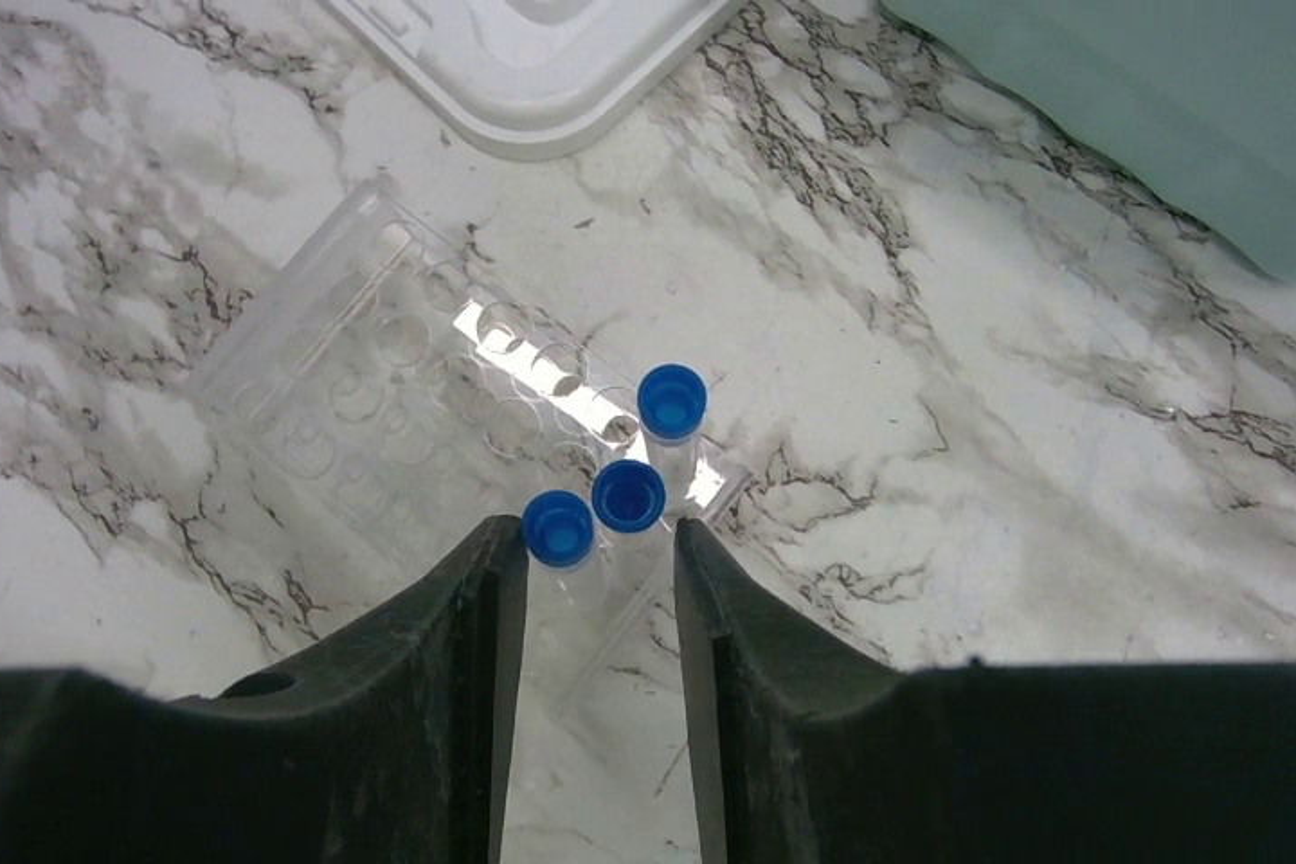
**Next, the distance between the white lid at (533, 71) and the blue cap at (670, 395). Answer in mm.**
Approx. 144 mm

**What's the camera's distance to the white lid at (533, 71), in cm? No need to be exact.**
Approx. 24 cm

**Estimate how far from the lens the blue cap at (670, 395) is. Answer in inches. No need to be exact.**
Approx. 6 in

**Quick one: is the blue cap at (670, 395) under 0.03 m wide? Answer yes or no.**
Yes

